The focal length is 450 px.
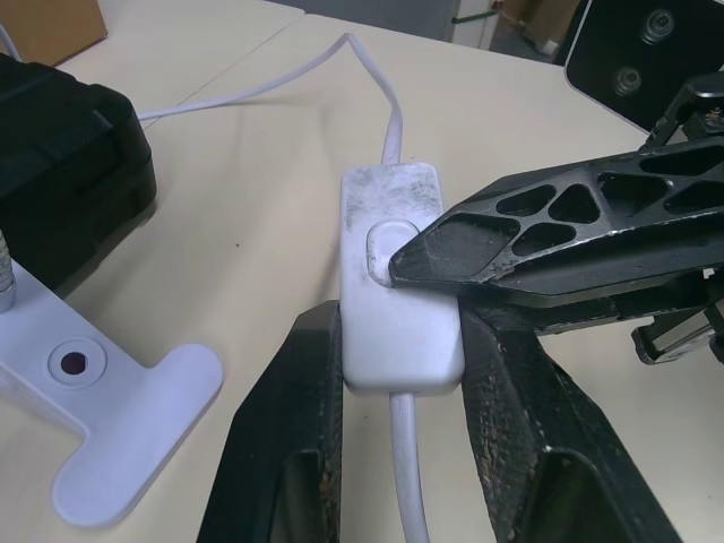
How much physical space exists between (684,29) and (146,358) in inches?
8.71

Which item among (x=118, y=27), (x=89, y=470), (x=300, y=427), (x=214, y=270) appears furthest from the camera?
(x=118, y=27)

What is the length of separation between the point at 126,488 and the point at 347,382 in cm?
11.4

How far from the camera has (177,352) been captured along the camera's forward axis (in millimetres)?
180

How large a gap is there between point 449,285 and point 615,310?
41mm

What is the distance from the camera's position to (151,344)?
20.5 centimetres

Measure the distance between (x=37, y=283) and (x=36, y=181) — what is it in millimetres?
48

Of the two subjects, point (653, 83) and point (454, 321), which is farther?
point (653, 83)

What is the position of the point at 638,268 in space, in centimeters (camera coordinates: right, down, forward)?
(4.8, -0.1, 7.7)

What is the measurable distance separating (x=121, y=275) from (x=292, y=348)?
19.0cm

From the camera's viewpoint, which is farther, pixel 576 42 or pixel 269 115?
pixel 269 115

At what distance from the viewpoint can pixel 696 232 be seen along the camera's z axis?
7.5 centimetres

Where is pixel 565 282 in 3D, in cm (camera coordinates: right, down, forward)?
(3.5, 0.2, 7.7)

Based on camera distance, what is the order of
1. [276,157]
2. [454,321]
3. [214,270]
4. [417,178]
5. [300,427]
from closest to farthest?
[300,427]
[454,321]
[417,178]
[214,270]
[276,157]

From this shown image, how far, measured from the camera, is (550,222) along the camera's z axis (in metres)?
0.08

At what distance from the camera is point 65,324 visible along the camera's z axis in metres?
0.16

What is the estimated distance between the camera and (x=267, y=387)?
6.7 centimetres

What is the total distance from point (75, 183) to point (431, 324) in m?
0.19

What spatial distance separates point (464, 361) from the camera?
0.283 feet

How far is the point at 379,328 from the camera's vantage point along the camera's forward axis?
0.09 meters

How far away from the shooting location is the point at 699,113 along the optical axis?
3.88 inches

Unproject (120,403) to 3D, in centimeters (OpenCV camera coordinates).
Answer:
(-8.8, 4.8, 16.2)

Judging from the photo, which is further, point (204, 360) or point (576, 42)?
point (204, 360)
